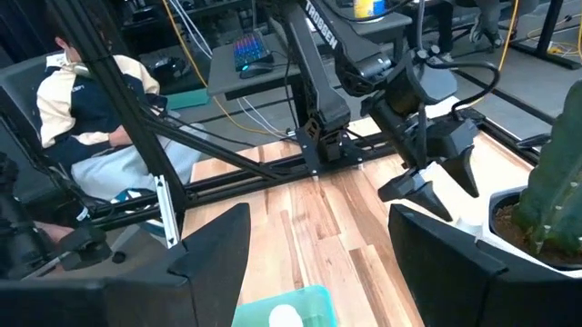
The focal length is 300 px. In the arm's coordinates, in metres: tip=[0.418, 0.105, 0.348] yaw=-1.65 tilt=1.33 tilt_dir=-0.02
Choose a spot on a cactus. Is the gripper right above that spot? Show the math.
Cactus: pixel (546, 216)
Spot straight below the gripper: below the image
Gap right in the image ≈ 0.207 m
Gap up in the image ≈ 0.138 m
Image right, in the arm's axes = (cos(yaw), sin(yaw)) = (cos(-1.65), sin(-1.65)) = (-0.079, -0.997)
Image up, in the arm's axes = (-sin(yaw), cos(yaw)) = (0.997, -0.079)
Move = gap right × image right + gap up × image up = 0.207 × (-0.079, -0.997) + 0.138 × (0.997, -0.079) = (0.121, -0.217) m
Goal = tip + move = (0.418, 0.105) + (0.121, -0.217) = (0.539, -0.112) m
Distance to move = √(0.121² + (-0.217)²) = 0.248 m
Lined up (within 0.02 m)? 0.248 ≥ 0.02, so no
